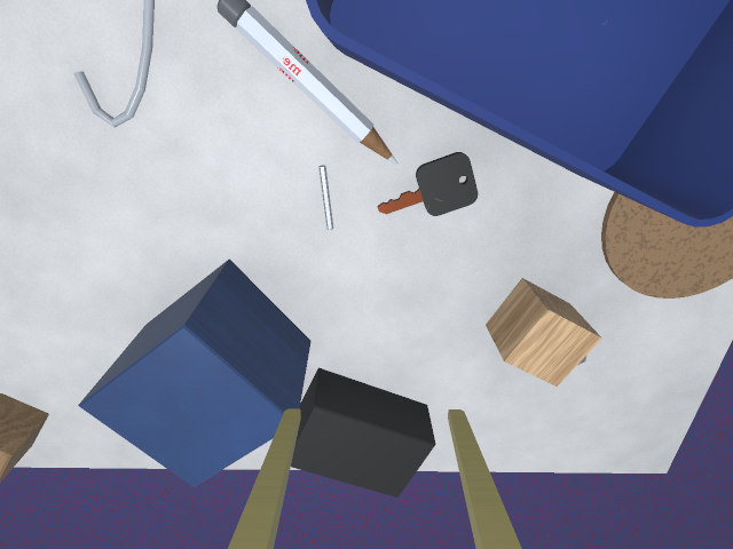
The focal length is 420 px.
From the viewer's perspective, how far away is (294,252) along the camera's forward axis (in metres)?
0.212

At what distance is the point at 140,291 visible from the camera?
0.220 m

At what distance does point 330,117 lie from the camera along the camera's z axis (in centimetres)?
17.9

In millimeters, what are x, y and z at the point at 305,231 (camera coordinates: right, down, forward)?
(-30, -21, 207)

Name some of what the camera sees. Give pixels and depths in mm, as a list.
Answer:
- cube (205, 378): 166 mm
- box (361, 434): 223 mm
- pencil (302, 73): 168 mm
- key (439, 187): 195 mm
- coaster (664, 251): 211 mm

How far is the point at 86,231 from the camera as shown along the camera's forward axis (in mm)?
205

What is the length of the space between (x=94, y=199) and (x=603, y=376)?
29.0 centimetres

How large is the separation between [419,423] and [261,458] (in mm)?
110

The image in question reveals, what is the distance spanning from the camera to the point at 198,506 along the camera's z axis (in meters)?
1.687

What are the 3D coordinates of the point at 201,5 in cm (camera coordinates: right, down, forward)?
(-6.5, -10.6, 16.6)

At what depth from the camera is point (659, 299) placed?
0.228m

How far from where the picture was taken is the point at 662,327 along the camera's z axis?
0.775 ft

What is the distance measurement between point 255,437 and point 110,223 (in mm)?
124

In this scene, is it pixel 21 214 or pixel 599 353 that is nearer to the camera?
pixel 21 214

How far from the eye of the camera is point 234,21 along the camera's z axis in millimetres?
160

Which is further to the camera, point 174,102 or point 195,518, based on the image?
point 195,518

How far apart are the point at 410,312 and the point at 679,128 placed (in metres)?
0.141

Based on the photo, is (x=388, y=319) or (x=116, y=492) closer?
(x=388, y=319)
